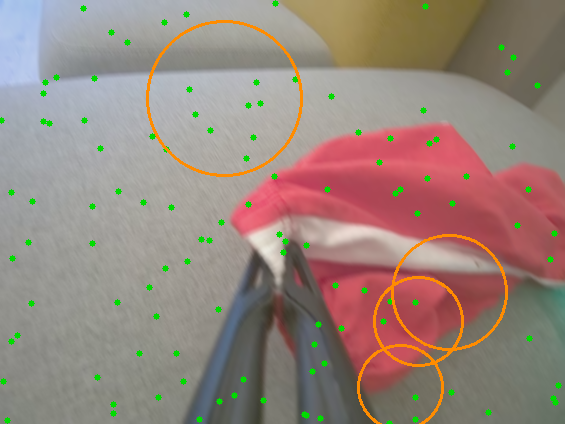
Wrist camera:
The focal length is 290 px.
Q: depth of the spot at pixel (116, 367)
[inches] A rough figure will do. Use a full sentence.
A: Measured from the camera, the spot at pixel (116, 367) is 5 inches away.
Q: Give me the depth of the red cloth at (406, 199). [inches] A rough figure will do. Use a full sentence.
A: The camera depth at the red cloth at (406, 199) is 5 inches.
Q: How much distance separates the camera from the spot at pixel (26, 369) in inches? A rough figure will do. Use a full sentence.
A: The distance from the camera to the spot at pixel (26, 369) is 5 inches.
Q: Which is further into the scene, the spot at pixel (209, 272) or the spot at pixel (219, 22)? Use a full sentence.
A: Given the spot at pixel (209, 272) and the spot at pixel (219, 22), the farther one from the lens is the spot at pixel (219, 22).
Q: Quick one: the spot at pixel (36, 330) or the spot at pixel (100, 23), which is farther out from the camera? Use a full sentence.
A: Measured from the camera, the farther of the spot at pixel (100, 23) and the spot at pixel (36, 330) is the spot at pixel (100, 23).
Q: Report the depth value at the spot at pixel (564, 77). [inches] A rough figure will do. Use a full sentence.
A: The estimated depth of the spot at pixel (564, 77) from the camera is 30 inches.
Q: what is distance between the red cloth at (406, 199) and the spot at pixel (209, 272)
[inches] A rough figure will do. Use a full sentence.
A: The distance separating the red cloth at (406, 199) and the spot at pixel (209, 272) is roughly 5 inches.
